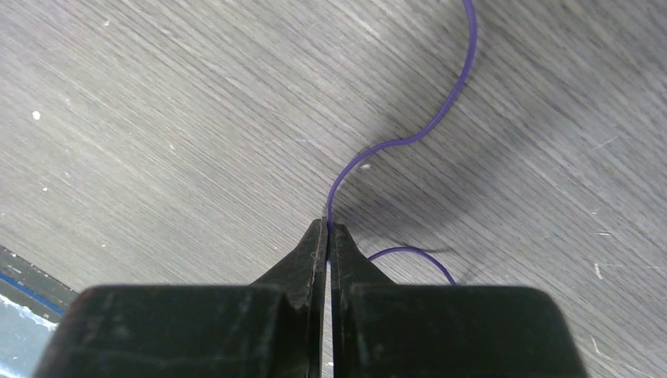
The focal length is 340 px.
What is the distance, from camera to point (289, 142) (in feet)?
0.450

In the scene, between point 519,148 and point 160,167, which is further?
point 160,167

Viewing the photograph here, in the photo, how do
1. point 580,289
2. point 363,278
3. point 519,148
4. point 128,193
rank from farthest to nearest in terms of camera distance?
point 128,193
point 580,289
point 519,148
point 363,278

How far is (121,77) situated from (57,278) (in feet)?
0.806

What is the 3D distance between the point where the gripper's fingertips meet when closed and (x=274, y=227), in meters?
0.034

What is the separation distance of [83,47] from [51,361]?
0.509 ft

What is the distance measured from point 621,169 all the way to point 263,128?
124 mm

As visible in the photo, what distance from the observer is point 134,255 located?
22.9cm

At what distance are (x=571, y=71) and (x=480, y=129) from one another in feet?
0.093

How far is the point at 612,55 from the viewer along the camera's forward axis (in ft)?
0.293

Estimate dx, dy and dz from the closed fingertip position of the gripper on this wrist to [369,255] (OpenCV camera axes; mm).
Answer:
(19, 14, 11)

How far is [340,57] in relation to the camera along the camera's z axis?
4.39 inches

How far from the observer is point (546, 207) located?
0.393 feet

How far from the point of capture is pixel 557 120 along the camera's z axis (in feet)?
0.337

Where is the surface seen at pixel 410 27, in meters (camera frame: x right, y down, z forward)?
(0.022, -0.048, 0.100)

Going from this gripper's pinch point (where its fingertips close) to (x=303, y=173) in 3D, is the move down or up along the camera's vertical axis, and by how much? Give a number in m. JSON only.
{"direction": "up", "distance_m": 0.024}

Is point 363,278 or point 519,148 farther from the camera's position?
point 519,148

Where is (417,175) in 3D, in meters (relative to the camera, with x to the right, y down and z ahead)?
(0.031, -0.006, 0.128)

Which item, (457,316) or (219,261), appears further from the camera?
(219,261)

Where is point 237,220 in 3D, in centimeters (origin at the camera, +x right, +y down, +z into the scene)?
(-5.1, 1.6, 17.5)

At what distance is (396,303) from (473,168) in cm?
9.8

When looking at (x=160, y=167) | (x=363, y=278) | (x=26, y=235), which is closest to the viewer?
(x=363, y=278)

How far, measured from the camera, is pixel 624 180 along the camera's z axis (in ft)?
0.350

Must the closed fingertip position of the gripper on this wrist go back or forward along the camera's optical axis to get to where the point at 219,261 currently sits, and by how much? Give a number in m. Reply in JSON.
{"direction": "forward", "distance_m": 0.053}

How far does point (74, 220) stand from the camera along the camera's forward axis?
226 millimetres

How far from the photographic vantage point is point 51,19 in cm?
13.7

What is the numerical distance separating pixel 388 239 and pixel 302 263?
0.065 m
